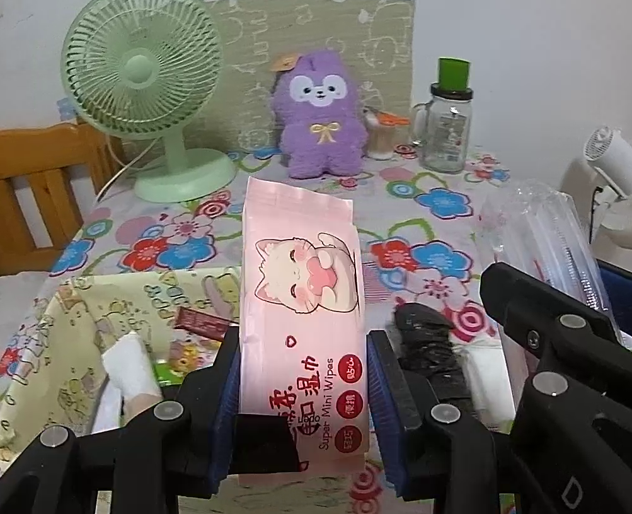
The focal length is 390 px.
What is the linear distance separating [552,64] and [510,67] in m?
0.118

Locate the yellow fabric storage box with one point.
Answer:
[60, 353]

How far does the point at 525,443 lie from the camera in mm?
61

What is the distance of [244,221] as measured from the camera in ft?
0.392

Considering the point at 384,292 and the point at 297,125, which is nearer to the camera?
the point at 384,292

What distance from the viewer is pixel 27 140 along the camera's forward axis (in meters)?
0.587

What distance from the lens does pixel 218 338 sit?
0.822ft

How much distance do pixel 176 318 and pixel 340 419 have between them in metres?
0.172

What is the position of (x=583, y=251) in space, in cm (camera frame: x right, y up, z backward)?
(9.1, 0.1, -10.9)

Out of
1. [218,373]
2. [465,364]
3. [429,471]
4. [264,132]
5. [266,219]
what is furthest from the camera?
[264,132]

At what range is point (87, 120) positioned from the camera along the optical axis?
1.412 ft

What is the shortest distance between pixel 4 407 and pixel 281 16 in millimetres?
658

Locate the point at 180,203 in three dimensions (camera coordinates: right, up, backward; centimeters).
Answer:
(-19.9, 7.8, -54.3)

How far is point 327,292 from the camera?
11.9 centimetres

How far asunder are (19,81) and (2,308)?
44.1cm

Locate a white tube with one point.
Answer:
[129,366]

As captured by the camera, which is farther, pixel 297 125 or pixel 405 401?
pixel 297 125

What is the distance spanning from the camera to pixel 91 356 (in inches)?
10.40

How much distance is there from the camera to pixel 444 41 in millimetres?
616
